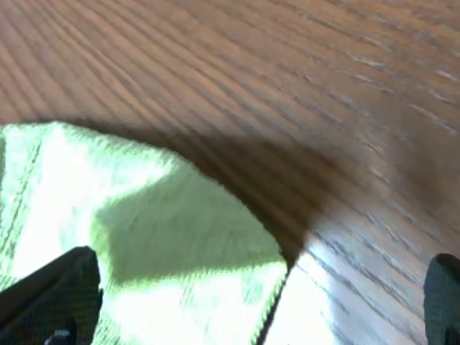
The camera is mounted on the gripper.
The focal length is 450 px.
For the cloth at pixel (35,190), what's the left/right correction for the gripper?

left by 9.9cm

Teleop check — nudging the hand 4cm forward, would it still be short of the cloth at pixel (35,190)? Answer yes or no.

yes

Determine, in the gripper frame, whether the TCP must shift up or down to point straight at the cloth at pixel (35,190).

down

